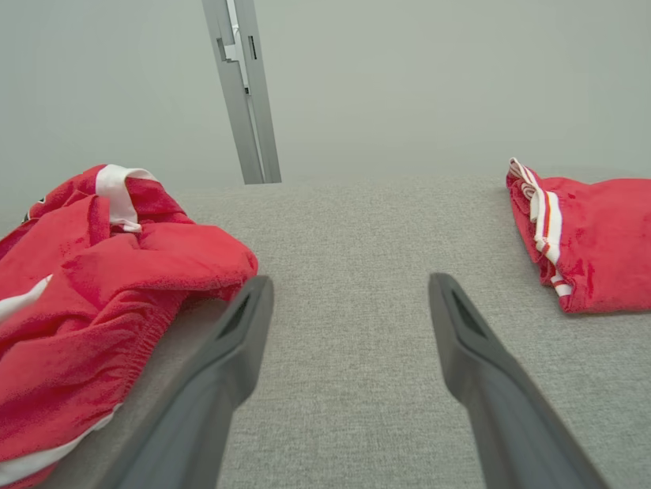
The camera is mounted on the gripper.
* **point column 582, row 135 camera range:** 70.7 cm
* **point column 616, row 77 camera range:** 65.0 cm
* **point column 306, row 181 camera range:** 78.2 cm
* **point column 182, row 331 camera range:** 25.1 cm
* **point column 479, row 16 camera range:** 61.7 cm
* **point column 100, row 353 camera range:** 17.9 cm
